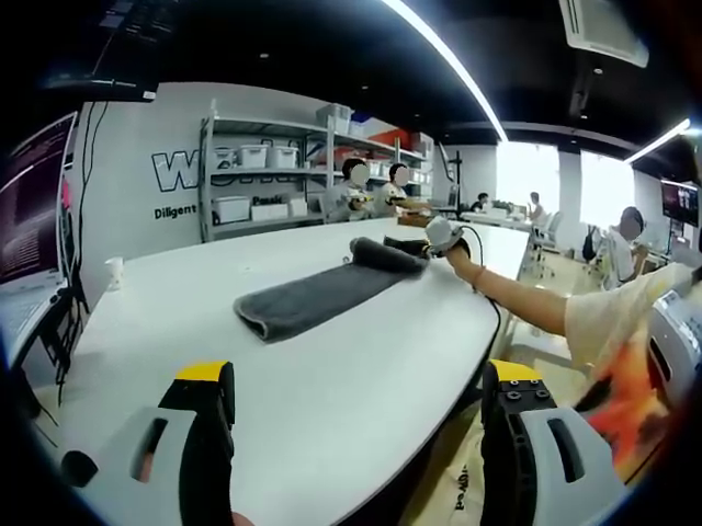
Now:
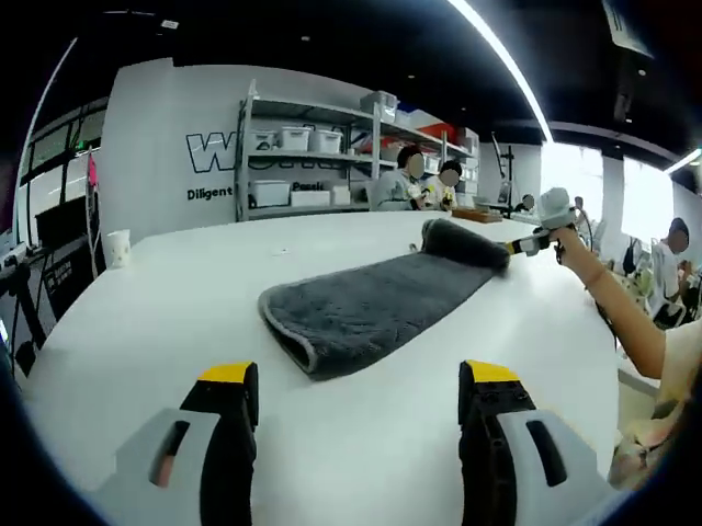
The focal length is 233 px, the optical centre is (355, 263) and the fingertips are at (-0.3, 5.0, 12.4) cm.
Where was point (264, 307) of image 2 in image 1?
[238, 308]
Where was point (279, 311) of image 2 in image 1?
[247, 310]
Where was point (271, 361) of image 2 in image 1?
[244, 336]
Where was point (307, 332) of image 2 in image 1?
[264, 318]
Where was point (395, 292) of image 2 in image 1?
[322, 294]
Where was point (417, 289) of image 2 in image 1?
[337, 292]
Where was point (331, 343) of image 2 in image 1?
[277, 322]
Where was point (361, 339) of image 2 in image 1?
[294, 321]
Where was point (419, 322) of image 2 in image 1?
[332, 311]
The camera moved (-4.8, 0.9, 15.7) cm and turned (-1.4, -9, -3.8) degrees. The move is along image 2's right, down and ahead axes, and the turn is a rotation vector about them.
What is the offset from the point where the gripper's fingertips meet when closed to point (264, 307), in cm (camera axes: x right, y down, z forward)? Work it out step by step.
In image 1: (238, 308)
Lens distortion: too large to triangulate
Estimated depth ~ 23.9 cm
Right of the camera ~ -9.9 cm
Down from the camera ~ 4.8 cm
From the fingertips = (right, down, depth) - fingertips = (-9.9, 4.8, 23.9) - (-0.3, 5.0, 12.4) = (-9.6, -0.2, 11.5) cm
Would the fingertips close on that exact spot? no
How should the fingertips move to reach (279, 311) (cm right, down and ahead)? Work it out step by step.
In image 1: (247, 310)
Lens distortion: too large to triangulate
Estimated depth ~ 23.1 cm
Right of the camera ~ -8.0 cm
Down from the camera ~ 5.1 cm
From the fingertips = (right, down, depth) - fingertips = (-8.0, 5.1, 23.1) - (-0.3, 5.0, 12.4) = (-7.7, 0.1, 10.7) cm
Would the fingertips close on that exact spot? no
